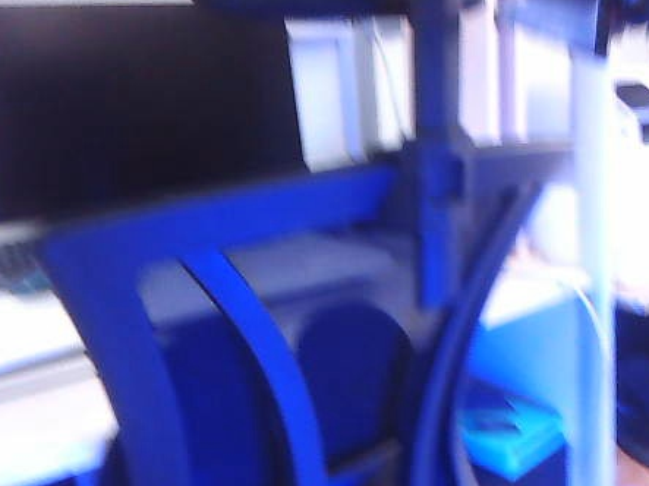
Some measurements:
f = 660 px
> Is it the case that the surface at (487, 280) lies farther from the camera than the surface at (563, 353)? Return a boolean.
False
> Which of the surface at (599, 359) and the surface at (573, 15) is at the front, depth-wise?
The surface at (573, 15).
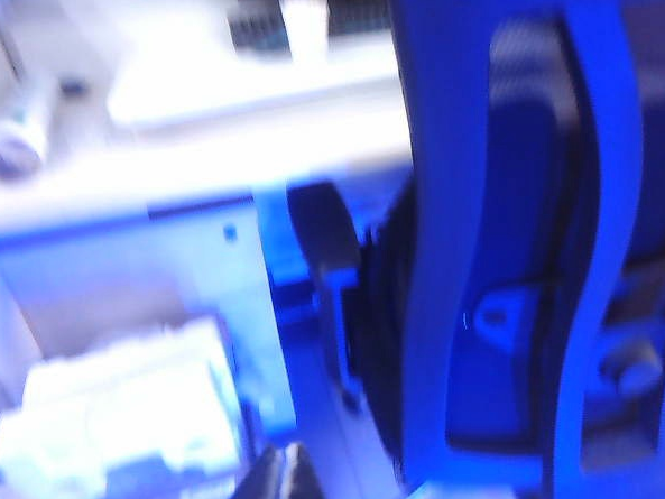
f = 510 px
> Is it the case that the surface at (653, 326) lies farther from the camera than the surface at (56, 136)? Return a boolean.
False
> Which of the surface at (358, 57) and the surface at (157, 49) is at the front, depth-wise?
The surface at (358, 57).
